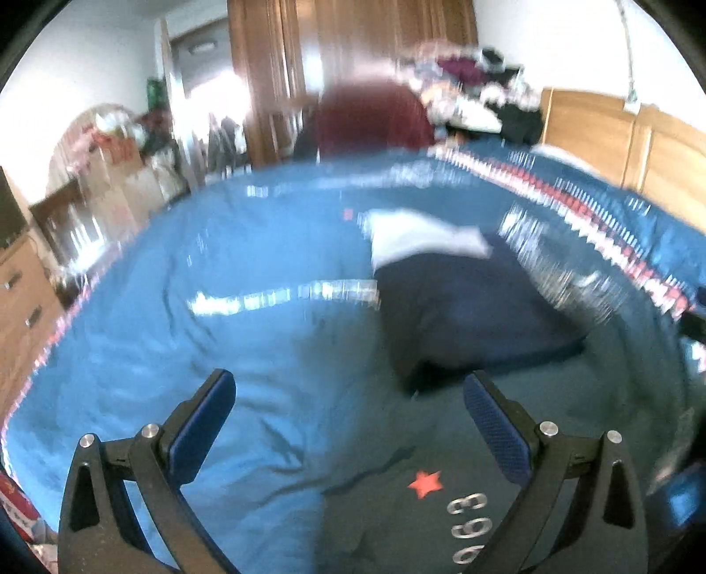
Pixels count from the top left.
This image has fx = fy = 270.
the spot at (394, 141) camera range: 51 in.
the spot at (185, 392) camera range: 10 in.
the spot at (256, 127) camera range: 64 in.
the spot at (267, 292) camera range: 16 in.
the spot at (530, 294) camera range: 13 in.
the spot at (473, 111) camera range: 47 in.
estimated depth of the spot at (206, 230): 24 in.
